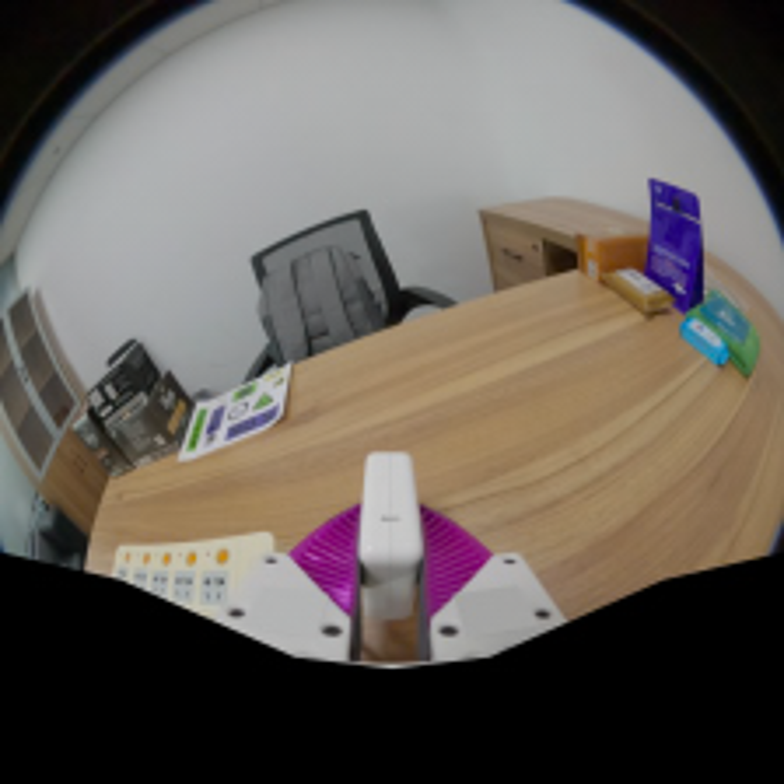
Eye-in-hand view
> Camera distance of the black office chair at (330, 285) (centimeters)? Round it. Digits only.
77
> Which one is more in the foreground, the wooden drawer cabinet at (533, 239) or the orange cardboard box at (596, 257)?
orange cardboard box
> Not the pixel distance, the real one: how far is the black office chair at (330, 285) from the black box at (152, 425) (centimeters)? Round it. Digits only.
57
